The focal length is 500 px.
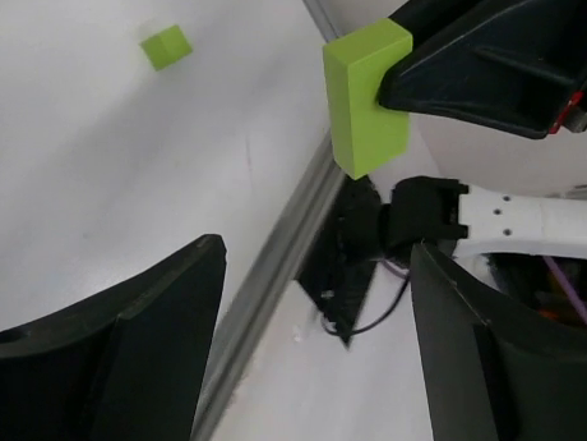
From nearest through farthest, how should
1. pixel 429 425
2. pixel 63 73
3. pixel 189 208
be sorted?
1. pixel 63 73
2. pixel 189 208
3. pixel 429 425

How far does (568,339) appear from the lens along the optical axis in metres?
0.073

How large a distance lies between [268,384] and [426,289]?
1.230 feet

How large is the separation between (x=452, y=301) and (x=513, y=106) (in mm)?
119

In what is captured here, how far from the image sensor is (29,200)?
0.332 metres

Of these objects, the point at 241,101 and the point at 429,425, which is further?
the point at 429,425

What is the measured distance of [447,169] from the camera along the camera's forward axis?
82.2 cm

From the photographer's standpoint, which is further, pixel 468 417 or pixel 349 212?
pixel 349 212

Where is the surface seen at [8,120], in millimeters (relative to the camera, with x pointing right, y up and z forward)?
(-180, 63, 327)

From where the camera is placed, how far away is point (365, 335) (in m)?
0.602

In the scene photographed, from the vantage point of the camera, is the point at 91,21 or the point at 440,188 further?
the point at 440,188

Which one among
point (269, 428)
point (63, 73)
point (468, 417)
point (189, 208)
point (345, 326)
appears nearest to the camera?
point (468, 417)

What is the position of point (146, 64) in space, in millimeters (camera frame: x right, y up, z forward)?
(-120, 127, 412)

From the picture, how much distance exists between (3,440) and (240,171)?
1.402ft

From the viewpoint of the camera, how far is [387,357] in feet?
2.076

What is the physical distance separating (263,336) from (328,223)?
153 mm

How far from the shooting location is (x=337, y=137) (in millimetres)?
169

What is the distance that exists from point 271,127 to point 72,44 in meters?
0.212

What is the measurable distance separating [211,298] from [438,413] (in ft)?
0.217

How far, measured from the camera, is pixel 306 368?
1.674 feet

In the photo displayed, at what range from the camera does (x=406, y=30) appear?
0.162 metres

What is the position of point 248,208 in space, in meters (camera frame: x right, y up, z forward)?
(-0.042, 0.011, 0.484)

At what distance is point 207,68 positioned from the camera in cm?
46.4
